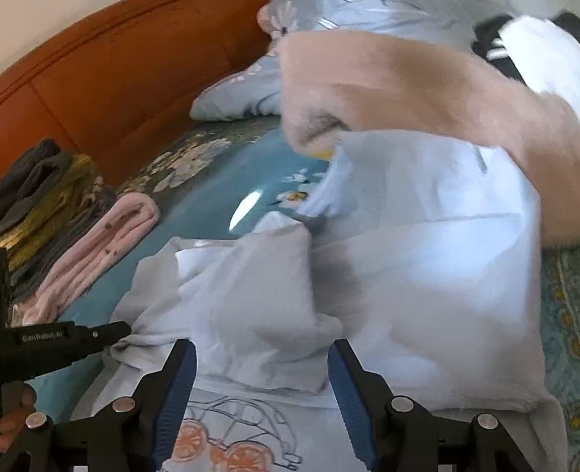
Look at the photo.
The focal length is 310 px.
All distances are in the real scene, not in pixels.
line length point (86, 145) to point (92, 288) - 62.0 cm.
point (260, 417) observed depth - 13.5 cm.
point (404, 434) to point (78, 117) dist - 102.2 cm.
